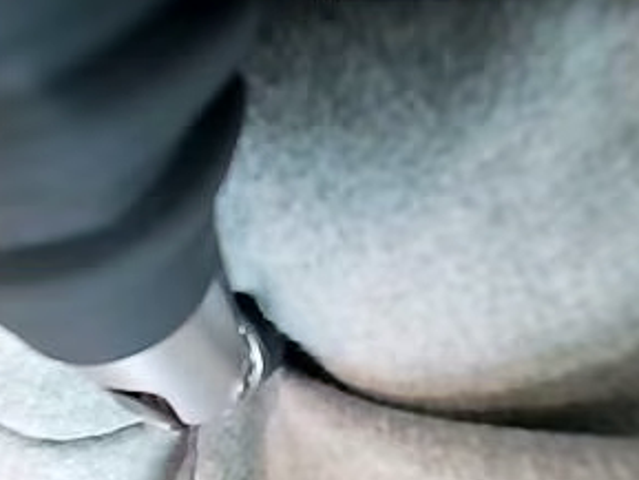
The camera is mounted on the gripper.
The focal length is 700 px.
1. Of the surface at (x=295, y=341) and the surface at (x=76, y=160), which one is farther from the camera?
surface at (x=295, y=341)
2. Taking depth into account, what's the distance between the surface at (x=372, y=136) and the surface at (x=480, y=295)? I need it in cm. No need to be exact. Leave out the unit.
2
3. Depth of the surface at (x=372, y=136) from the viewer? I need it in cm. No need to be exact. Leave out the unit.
8
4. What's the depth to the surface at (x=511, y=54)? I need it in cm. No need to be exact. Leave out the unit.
8
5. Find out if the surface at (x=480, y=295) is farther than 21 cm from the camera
No.
